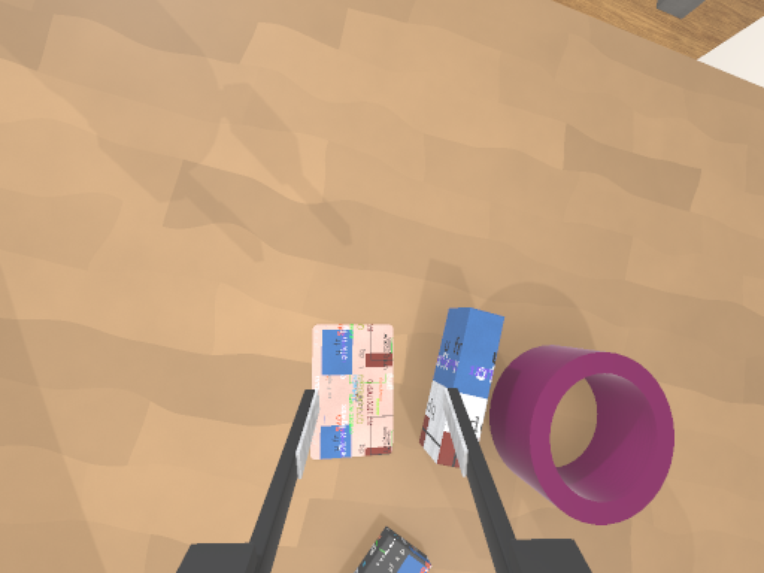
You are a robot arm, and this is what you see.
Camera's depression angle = 78°
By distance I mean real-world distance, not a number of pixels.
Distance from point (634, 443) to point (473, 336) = 14 centimetres
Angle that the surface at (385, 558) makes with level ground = 1°
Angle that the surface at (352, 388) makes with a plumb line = 90°
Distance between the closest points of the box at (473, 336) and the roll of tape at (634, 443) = 2 centimetres
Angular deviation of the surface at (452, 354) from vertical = 1°
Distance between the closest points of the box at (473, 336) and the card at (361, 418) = 2 centimetres
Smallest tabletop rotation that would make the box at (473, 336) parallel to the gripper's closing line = 75°
